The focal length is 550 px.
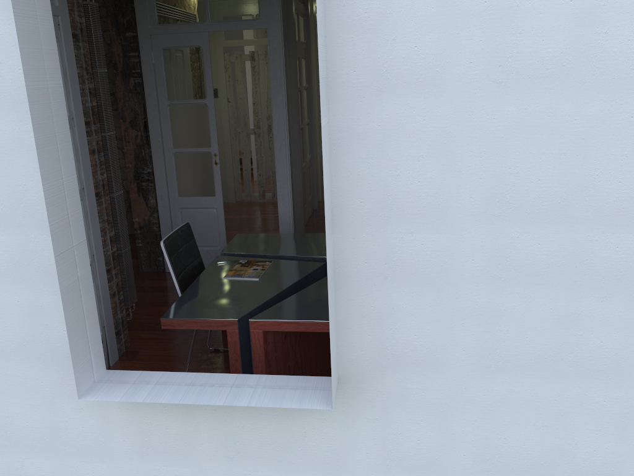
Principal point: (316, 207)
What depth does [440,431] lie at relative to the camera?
2.10 metres

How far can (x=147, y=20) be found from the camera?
4.71 meters

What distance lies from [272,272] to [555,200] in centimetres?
185

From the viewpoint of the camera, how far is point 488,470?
2.12 meters

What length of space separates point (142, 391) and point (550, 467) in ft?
5.15

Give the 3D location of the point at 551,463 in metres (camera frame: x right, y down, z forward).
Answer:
(0.89, 0.97, 2.08)

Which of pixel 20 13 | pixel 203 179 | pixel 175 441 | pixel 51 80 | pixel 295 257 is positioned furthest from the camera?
pixel 203 179

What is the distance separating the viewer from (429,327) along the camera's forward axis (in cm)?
200

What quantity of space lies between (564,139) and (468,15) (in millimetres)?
507

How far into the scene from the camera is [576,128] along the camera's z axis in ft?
5.80

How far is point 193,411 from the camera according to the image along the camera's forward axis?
222 cm

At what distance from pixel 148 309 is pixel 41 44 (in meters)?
2.99

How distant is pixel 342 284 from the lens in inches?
78.9

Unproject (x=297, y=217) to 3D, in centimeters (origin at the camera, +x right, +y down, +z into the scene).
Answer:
(-22, 11, 623)

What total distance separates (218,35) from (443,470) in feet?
21.4

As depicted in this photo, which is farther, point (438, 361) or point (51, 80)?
point (438, 361)

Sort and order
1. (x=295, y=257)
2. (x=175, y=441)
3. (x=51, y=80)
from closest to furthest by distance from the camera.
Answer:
(x=51, y=80)
(x=175, y=441)
(x=295, y=257)

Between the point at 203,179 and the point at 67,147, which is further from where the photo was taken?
the point at 203,179

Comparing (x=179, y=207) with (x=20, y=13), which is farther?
(x=179, y=207)

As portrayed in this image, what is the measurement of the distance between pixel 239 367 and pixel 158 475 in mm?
610

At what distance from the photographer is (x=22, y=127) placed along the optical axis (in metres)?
2.01

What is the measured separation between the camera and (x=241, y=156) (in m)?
10.6

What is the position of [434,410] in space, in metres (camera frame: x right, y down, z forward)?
(0.45, 0.77, 2.08)
